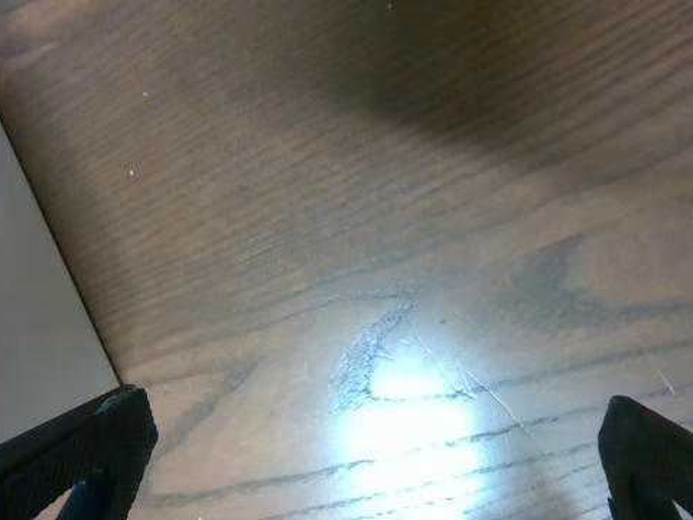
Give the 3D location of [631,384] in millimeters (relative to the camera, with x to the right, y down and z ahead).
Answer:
(123, 54, 195)

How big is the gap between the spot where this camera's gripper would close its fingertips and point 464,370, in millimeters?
127

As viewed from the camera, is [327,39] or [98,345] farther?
[98,345]

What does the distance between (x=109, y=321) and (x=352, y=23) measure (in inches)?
7.52

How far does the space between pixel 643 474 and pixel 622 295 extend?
131 millimetres

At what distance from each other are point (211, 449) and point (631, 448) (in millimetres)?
217

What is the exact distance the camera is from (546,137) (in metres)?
0.189

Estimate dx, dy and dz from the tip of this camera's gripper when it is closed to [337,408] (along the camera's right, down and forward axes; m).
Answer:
(-0.009, 0.037, 0.133)

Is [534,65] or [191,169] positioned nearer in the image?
[534,65]

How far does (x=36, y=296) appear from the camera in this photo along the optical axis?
22.6 cm

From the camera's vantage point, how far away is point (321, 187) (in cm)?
21.4

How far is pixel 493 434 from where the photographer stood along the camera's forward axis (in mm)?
212

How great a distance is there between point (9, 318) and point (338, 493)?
171mm

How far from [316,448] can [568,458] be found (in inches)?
4.65

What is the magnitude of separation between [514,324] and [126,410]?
0.528 feet

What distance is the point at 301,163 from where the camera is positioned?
214 millimetres

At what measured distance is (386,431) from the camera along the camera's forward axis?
22.4 centimetres

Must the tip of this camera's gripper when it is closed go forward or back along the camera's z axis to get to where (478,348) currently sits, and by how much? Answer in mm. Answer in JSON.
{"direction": "forward", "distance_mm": 113}

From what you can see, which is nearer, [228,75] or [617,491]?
[617,491]

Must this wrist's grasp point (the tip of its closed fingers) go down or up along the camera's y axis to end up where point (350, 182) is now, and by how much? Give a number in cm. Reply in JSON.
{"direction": "up", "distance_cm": 6.9}

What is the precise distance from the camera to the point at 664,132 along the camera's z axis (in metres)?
0.178

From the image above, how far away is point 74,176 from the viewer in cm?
24.2

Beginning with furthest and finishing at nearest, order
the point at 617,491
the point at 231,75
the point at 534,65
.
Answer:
the point at 231,75
the point at 534,65
the point at 617,491

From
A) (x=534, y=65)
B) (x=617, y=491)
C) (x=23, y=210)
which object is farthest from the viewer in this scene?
(x=23, y=210)

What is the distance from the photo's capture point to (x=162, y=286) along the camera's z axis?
0.240m

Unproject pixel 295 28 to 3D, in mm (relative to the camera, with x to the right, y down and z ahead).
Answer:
(-22, -102, 206)

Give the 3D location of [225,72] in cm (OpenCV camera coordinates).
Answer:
(-5.5, -8.5, 21.6)
